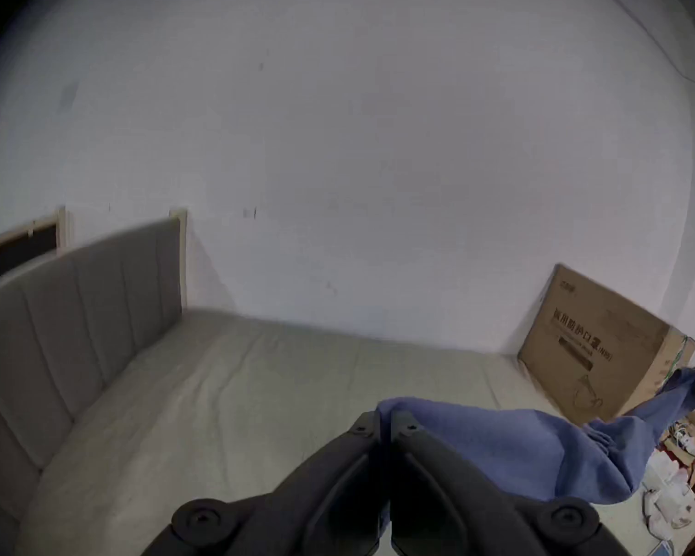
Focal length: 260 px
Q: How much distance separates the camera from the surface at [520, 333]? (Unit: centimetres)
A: about 100.7cm
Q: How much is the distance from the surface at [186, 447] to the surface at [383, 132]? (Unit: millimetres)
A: about 1005mm
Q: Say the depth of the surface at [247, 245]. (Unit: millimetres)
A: about 899mm
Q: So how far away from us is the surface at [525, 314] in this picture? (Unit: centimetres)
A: about 97.6cm
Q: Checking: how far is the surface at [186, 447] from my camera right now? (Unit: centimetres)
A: about 40.0cm
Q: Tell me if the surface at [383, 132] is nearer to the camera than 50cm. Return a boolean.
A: false
